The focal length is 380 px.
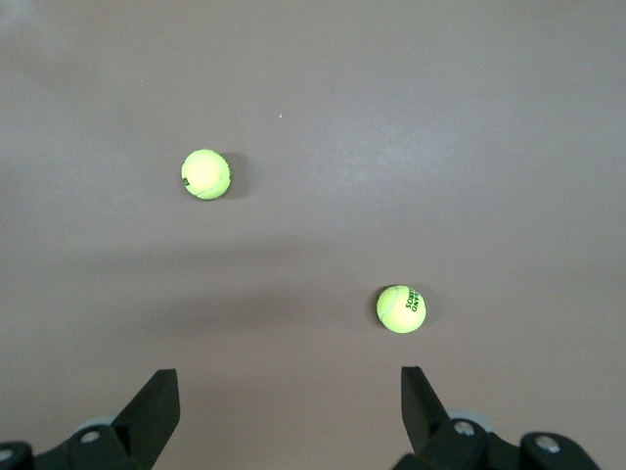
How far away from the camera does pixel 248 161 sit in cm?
55.6

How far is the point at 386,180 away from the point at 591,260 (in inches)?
13.07

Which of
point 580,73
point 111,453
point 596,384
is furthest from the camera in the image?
point 596,384

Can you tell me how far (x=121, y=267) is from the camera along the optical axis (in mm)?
576

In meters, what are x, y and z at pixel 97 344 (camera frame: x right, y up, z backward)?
(-0.342, -0.169, -0.589)

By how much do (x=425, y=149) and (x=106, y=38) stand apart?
1.602 ft

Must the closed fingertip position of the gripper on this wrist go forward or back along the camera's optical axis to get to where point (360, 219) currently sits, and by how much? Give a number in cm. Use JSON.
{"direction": "forward", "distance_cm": 39.9}

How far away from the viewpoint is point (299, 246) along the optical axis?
569 millimetres

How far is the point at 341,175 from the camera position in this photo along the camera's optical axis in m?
0.556

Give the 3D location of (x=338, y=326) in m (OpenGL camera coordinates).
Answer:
(0.036, -0.138, -0.582)

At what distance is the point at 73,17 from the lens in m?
0.536

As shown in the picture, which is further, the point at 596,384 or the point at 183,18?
the point at 596,384

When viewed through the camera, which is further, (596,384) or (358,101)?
(596,384)

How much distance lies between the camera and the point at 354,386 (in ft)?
1.942

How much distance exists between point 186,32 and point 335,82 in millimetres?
225

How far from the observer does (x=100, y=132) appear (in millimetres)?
555

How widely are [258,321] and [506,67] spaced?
0.519m

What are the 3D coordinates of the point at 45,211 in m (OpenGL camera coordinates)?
(-0.410, 0.037, -0.569)

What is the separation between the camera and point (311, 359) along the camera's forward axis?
58.8cm

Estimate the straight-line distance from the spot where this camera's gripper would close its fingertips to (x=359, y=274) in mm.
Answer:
416

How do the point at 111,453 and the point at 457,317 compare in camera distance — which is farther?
the point at 457,317

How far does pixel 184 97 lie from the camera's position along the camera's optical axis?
0.547 m

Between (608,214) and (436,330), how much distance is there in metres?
0.306

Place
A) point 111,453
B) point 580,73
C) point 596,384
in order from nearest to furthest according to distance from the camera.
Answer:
1. point 111,453
2. point 580,73
3. point 596,384

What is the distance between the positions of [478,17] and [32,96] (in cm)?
65.3

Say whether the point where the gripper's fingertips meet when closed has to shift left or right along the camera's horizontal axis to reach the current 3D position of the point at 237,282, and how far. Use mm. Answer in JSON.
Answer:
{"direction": "left", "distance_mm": 108}

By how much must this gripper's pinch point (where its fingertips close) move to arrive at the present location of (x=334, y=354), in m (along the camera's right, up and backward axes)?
(0.040, -0.124, -0.423)
